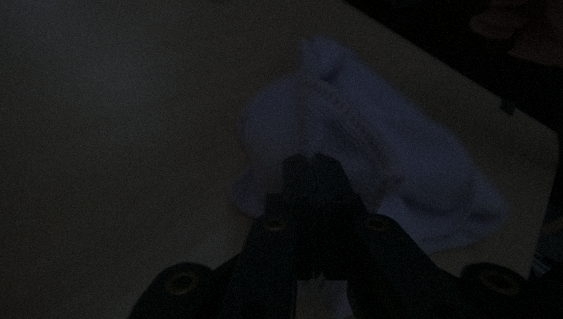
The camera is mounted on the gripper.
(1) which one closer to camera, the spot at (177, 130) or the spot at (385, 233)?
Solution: spot at (385, 233)
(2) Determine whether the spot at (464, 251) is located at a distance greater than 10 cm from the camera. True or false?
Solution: True
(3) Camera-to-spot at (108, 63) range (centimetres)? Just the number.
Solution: 28
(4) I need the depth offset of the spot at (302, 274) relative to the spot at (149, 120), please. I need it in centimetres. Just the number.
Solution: -17
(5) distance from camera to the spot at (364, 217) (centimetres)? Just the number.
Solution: 7
